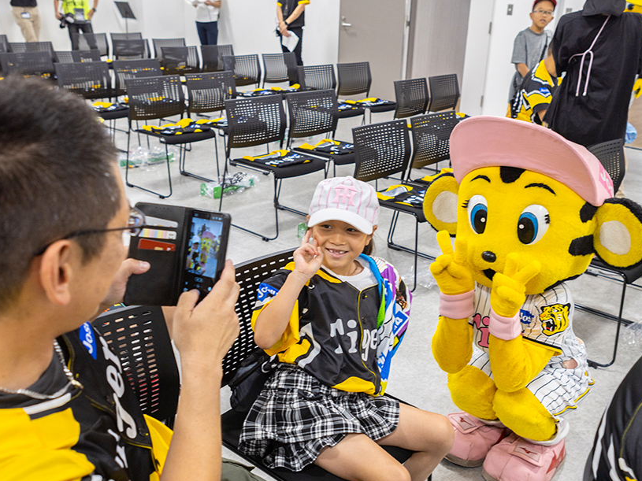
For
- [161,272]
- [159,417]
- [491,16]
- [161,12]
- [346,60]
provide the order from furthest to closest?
[161,12], [346,60], [491,16], [159,417], [161,272]

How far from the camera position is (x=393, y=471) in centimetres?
150

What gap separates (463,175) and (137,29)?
11.7 m

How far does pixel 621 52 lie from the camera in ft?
11.1

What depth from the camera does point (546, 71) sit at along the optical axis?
13.6ft

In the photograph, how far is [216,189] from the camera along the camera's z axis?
5052 mm

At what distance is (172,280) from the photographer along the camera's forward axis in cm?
110

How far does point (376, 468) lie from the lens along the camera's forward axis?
1491 millimetres

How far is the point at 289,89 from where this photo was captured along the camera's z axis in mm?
7249

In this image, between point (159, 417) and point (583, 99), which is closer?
point (159, 417)

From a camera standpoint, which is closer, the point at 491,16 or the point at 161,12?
the point at 491,16

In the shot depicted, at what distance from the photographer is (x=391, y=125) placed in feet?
13.7

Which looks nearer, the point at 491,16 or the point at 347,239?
the point at 347,239

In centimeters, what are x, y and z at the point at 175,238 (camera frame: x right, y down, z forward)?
(-26, 0, 110)

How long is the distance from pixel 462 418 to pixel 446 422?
2.09 ft

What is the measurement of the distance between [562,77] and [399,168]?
1207mm

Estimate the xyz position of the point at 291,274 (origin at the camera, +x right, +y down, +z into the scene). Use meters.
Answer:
(-0.07, 0.09, 1.53)

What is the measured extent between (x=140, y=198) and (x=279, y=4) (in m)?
5.52

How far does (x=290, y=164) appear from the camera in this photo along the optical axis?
443cm

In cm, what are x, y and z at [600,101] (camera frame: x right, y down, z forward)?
(166, -83, 351)

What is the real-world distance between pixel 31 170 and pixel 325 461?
3.61ft

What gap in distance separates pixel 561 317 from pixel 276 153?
3117mm

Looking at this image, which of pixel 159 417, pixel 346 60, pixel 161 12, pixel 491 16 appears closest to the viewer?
pixel 159 417
